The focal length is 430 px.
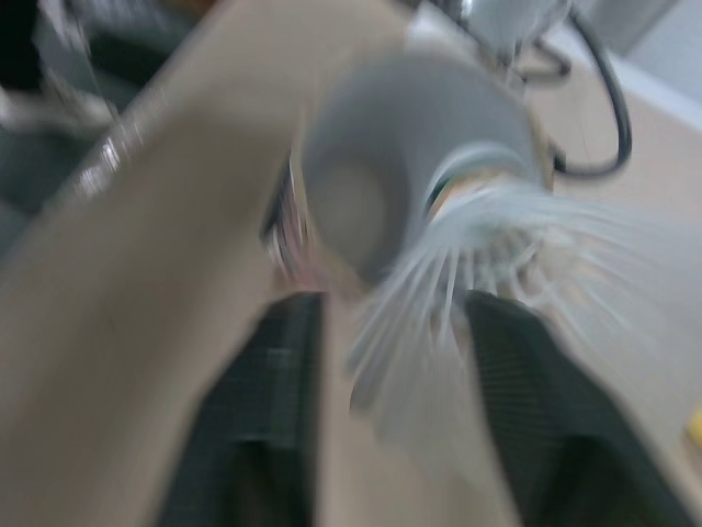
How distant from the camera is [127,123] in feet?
0.758

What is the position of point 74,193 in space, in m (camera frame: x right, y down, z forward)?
(-0.130, -0.033, 0.198)

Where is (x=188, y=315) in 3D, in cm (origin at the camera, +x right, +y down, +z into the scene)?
(-7.1, 2.2, 18.5)

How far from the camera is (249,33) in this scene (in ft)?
1.040

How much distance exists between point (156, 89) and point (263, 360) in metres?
0.242

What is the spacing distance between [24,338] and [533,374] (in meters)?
0.177

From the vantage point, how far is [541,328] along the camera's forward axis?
2.98 inches

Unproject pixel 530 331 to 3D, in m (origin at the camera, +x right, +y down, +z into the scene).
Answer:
(0.031, 0.012, 0.075)

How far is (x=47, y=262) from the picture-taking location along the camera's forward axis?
0.176 m

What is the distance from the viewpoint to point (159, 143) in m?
0.232

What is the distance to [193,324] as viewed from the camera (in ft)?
0.604

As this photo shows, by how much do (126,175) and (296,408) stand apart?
0.647 ft

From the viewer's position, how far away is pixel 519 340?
74 millimetres

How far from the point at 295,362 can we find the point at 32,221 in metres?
0.178

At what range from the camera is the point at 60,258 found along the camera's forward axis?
0.179 metres

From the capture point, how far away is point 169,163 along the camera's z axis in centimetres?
22.7
